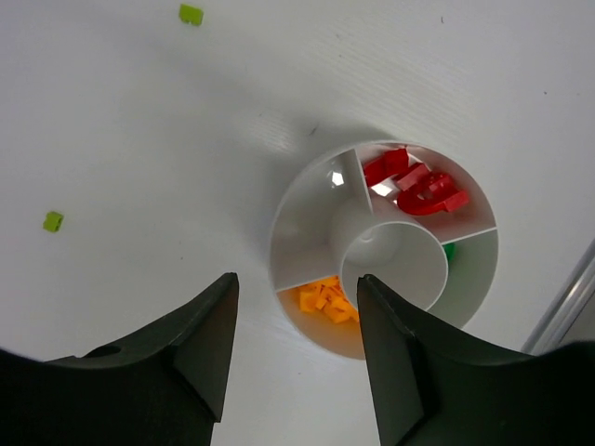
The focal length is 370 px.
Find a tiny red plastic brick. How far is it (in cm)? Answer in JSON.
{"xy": [418, 171], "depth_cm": 26.6}
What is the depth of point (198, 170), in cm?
31.0
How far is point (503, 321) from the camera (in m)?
0.345
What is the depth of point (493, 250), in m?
0.234
